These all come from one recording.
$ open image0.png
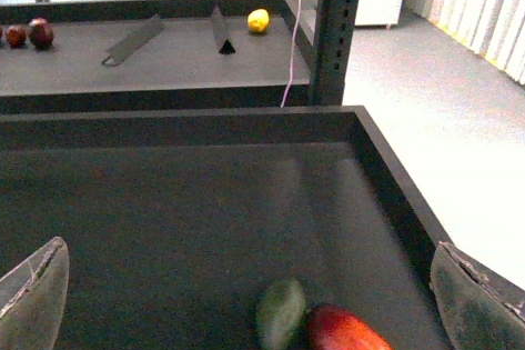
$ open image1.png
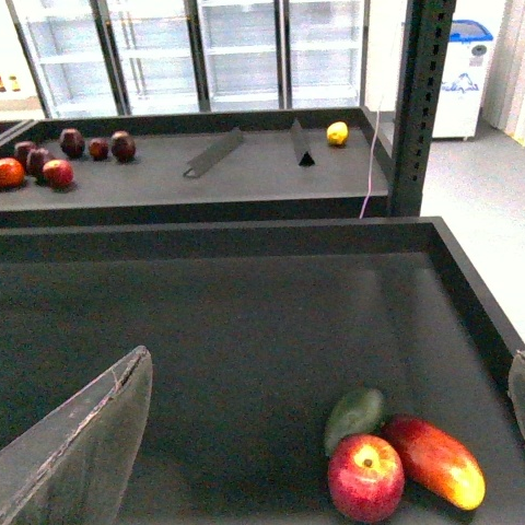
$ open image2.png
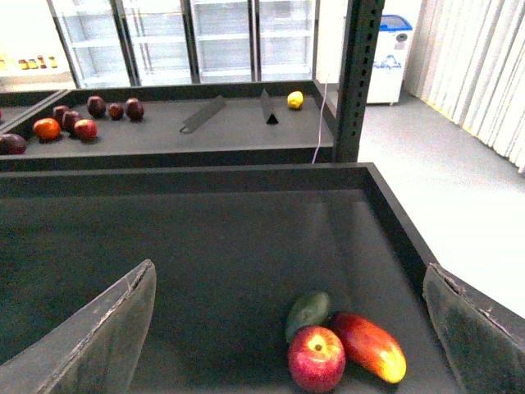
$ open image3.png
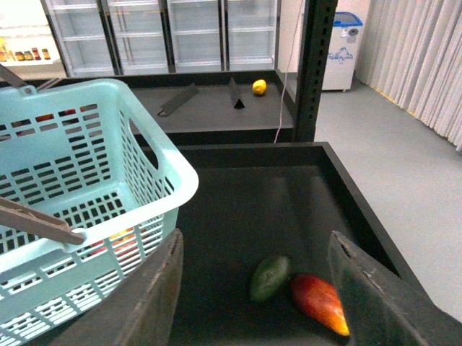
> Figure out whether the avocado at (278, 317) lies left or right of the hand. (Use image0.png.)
I'd say right.
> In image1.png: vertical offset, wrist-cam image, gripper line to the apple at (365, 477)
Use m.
The apple at (365, 477) is 0.327 m down.
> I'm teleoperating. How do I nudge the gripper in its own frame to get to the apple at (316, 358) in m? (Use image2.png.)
The apple at (316, 358) is 0.062 m right, 0.327 m down and 0.193 m forward.
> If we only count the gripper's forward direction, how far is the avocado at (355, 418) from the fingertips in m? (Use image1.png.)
Close to 0.277 m.
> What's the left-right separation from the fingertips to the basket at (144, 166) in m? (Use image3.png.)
For the basket at (144, 166): 0.131 m left.
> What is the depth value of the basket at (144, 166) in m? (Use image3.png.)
Somewhere near 0.402 m.
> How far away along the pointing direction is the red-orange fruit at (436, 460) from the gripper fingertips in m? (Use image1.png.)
Something like 0.221 m.
